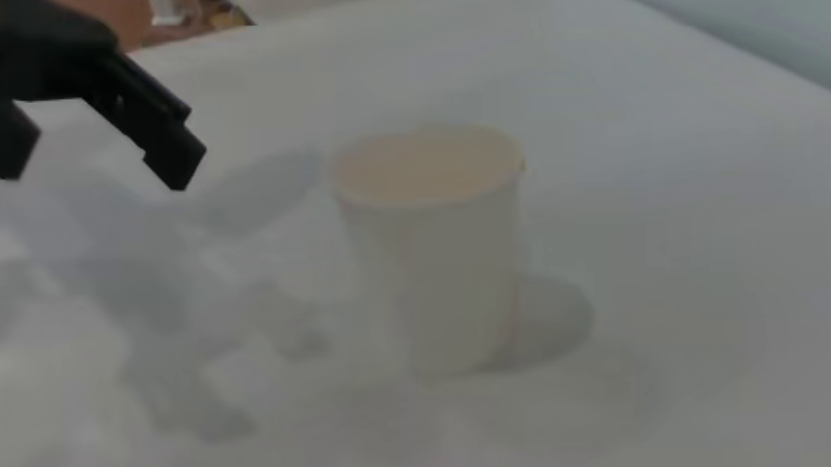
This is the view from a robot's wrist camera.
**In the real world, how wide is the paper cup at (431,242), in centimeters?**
5.8

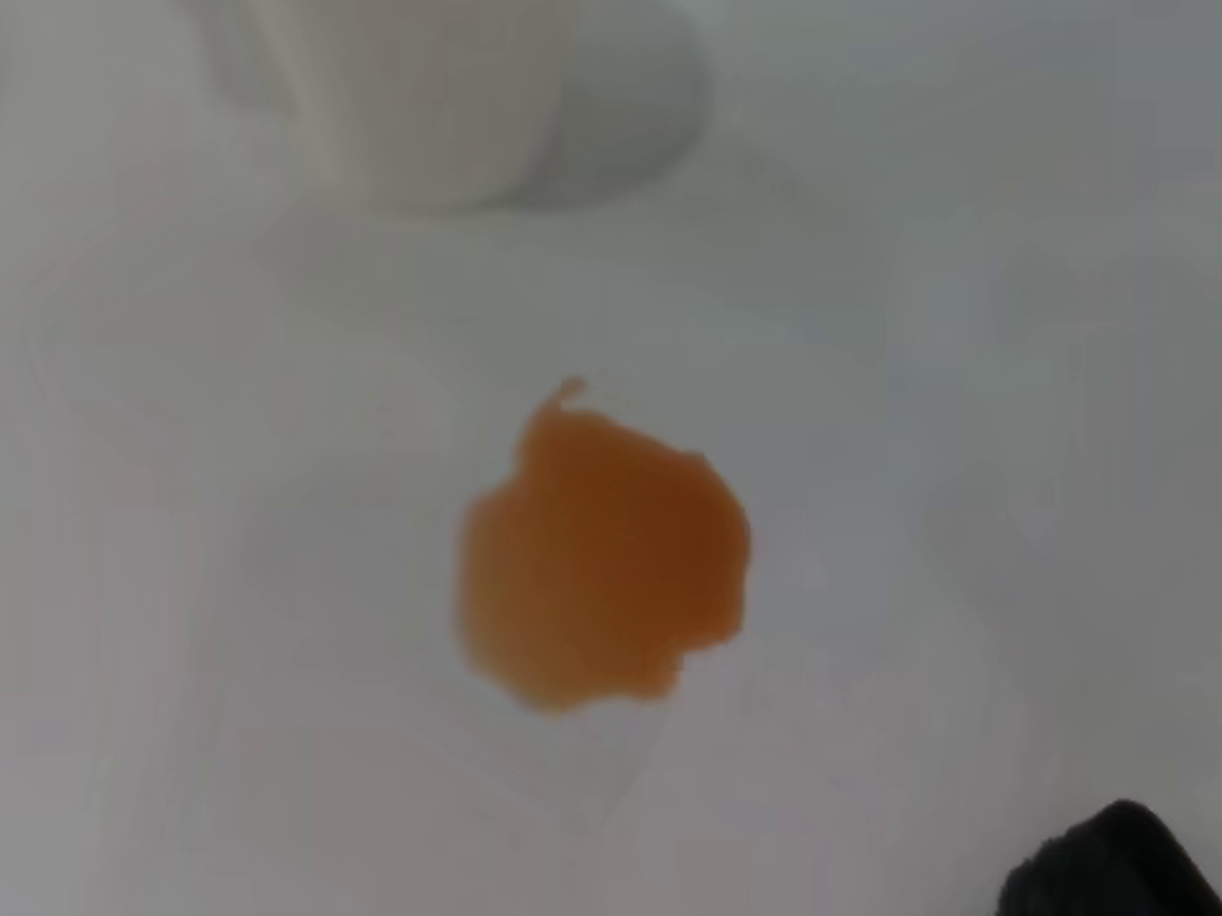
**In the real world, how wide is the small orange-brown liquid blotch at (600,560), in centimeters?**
5.1

